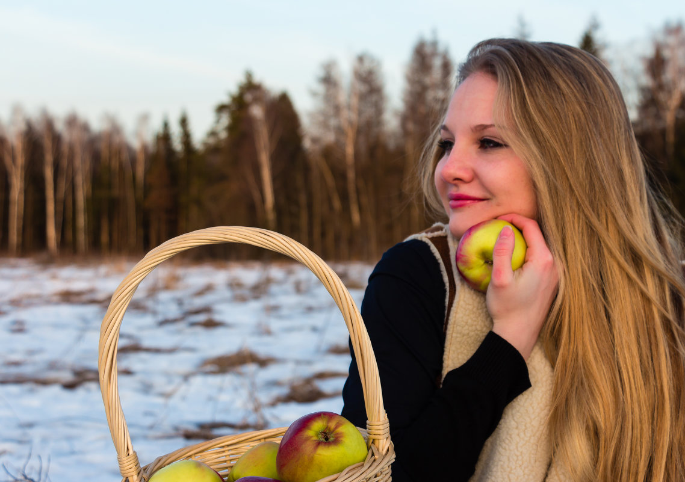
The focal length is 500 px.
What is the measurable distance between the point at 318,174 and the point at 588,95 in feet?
71.0

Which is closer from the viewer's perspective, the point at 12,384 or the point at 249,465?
the point at 249,465

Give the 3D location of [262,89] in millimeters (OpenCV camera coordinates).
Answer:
(-3270, -6195, 20391)

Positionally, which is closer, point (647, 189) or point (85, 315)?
point (647, 189)

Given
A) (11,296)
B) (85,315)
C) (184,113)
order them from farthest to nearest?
(184,113), (11,296), (85,315)

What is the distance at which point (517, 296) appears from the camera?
1.30 metres

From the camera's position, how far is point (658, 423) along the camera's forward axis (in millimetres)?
1409

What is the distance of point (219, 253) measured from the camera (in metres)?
19.2

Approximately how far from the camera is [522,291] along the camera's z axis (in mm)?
1302

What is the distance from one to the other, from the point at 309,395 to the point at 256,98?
1868 centimetres

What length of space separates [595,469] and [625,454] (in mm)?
96

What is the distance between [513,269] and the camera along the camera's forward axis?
1.38 meters

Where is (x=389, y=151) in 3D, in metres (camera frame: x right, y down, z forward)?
(2.10, -4.01, 22.38)

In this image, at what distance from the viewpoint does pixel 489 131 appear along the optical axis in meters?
1.46

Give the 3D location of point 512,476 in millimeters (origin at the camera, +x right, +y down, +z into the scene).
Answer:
(447, 618, 1307)

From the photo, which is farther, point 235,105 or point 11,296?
point 235,105

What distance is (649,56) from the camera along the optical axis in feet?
68.6

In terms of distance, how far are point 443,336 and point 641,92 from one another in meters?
24.4

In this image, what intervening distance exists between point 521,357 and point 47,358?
14.0 feet

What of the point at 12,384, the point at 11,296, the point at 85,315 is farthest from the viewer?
the point at 11,296

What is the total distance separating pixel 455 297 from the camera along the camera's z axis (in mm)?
1486

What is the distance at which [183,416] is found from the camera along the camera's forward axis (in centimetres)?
311

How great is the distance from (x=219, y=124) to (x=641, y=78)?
64.2 feet
